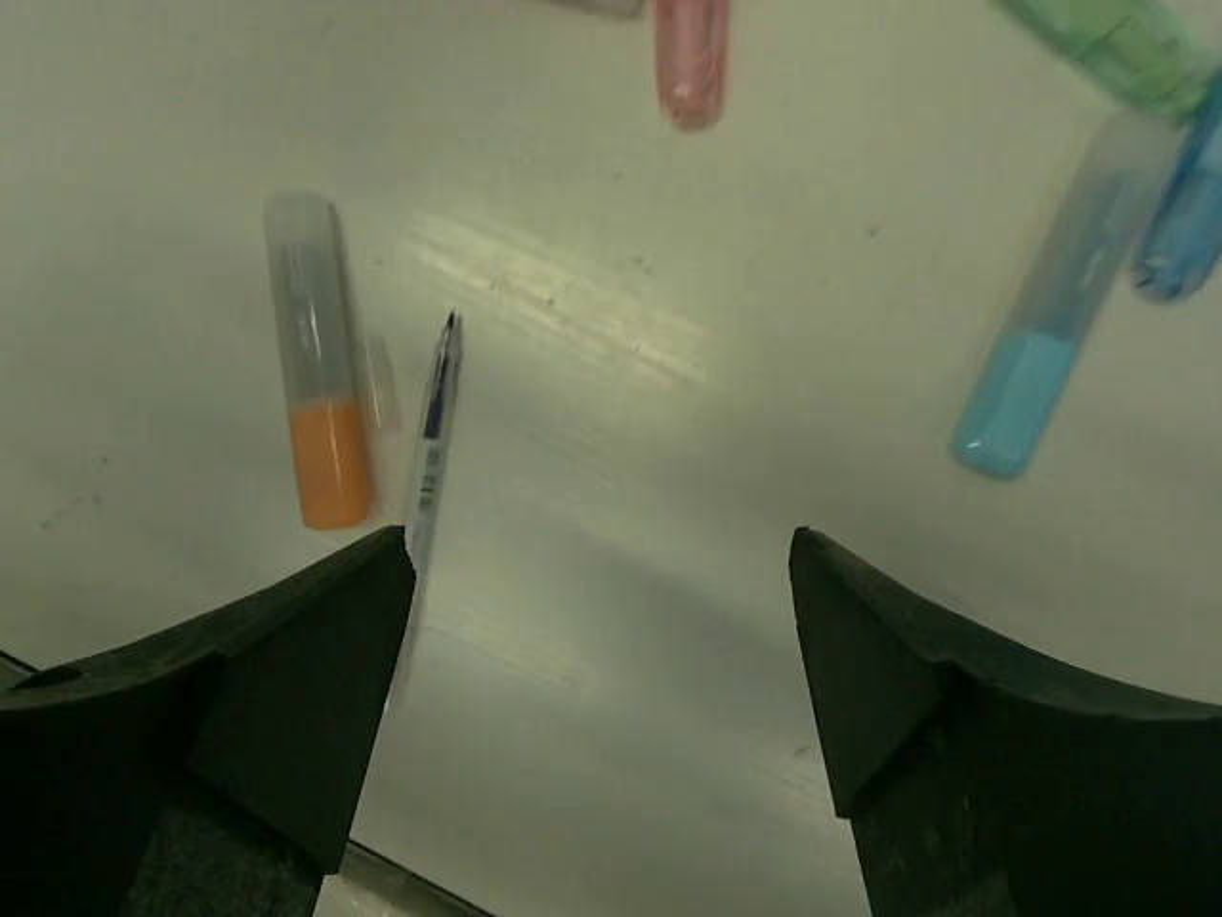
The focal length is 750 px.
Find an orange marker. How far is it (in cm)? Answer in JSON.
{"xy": [302, 228], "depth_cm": 26.3}
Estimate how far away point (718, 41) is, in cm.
24.5
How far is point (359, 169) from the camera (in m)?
0.267
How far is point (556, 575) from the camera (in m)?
0.266
